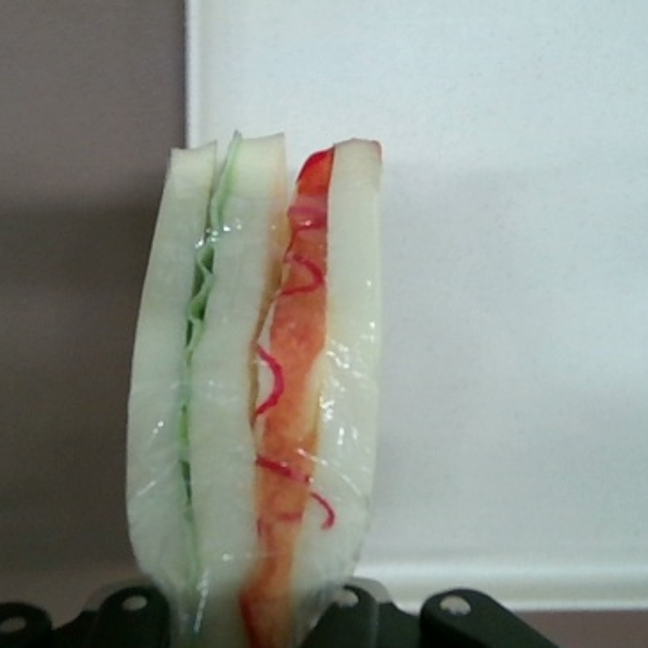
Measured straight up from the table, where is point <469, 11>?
0.0 cm.

